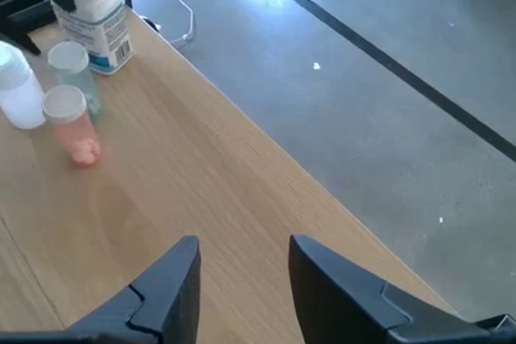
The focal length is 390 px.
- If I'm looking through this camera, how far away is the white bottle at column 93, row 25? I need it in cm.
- It's about 29.6 cm away.
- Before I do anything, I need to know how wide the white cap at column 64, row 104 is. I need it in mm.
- Best guess: 27 mm.
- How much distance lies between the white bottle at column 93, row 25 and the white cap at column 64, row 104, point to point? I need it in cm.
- Just about 8.6 cm.
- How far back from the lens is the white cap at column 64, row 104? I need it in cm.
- It's roughly 24.6 cm from the lens.
